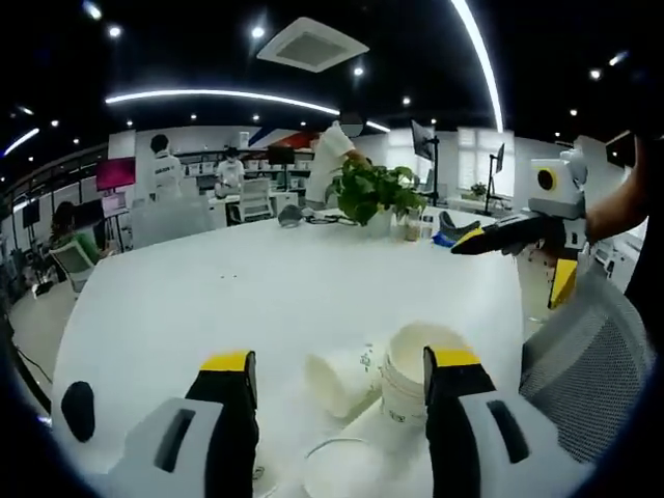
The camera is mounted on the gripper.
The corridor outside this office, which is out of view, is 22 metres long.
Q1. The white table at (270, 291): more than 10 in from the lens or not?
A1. Yes

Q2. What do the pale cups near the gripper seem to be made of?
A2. They look like they are made of paper.

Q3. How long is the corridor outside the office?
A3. The corridor is 22 metres long.

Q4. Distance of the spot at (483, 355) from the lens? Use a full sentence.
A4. The distance between the camera and the spot at (483, 355) comes out to 9.7 in.

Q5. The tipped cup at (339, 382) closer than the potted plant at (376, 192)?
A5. Yes

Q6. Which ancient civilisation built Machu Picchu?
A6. The Inca

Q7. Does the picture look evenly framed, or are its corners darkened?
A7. The corners are darkened

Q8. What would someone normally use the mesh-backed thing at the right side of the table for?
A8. Sitting on

